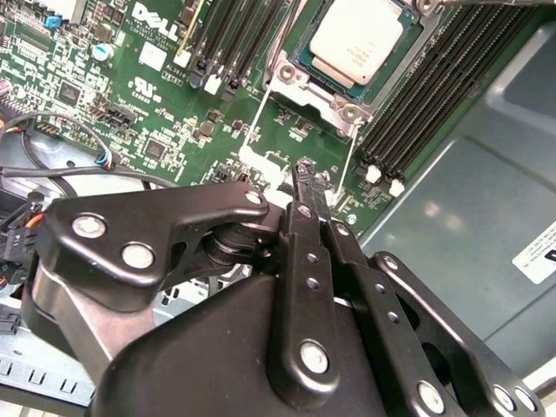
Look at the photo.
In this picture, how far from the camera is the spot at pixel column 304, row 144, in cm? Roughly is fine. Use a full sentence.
The spot at pixel column 304, row 144 has a depth from the camera of 23 cm.
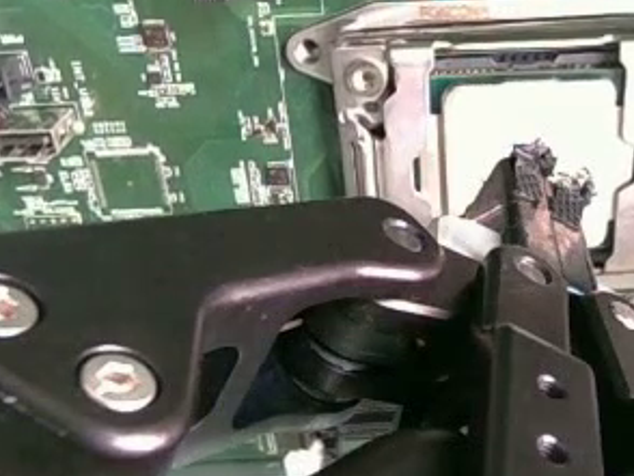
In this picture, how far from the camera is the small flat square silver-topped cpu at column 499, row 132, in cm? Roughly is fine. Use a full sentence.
The small flat square silver-topped cpu at column 499, row 132 has a depth from the camera of 19 cm.
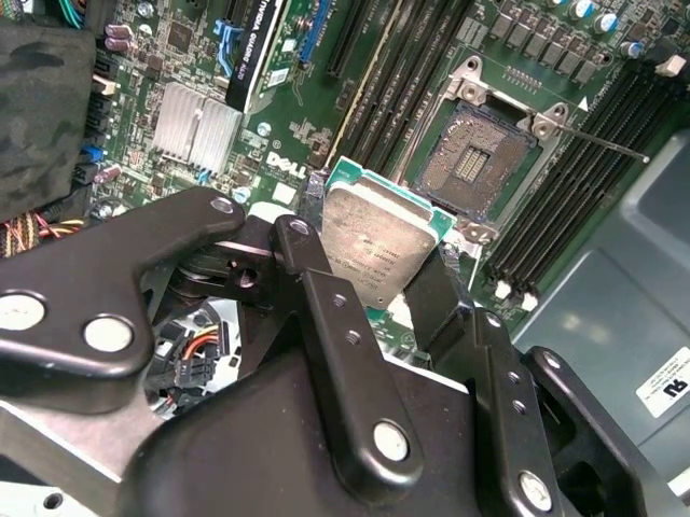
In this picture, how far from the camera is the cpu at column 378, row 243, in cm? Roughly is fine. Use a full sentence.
The cpu at column 378, row 243 has a depth from the camera of 15 cm.
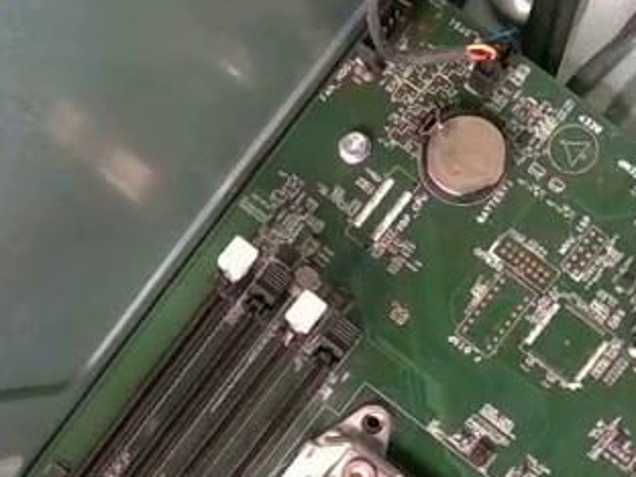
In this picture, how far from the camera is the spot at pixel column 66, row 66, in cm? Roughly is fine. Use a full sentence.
The spot at pixel column 66, row 66 has a depth from the camera of 11 cm.
